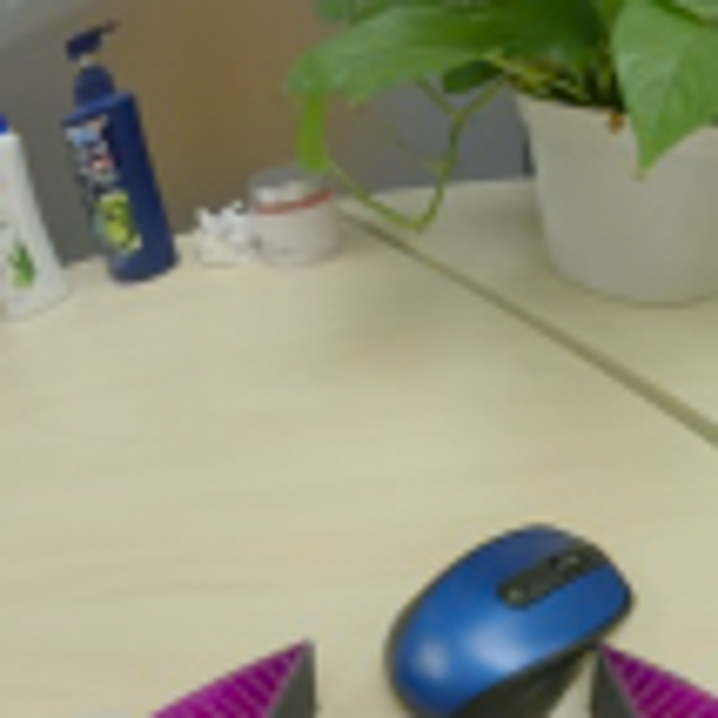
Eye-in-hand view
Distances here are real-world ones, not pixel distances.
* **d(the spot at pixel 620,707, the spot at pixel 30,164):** 77.8 centimetres
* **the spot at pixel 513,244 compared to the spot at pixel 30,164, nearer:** The spot at pixel 513,244
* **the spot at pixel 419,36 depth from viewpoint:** 23.2 centimetres
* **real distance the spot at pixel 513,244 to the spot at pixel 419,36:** 23.9 centimetres
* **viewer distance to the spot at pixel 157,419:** 34.1 centimetres
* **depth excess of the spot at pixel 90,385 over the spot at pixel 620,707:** 27.9 centimetres
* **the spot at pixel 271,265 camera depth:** 47.2 centimetres
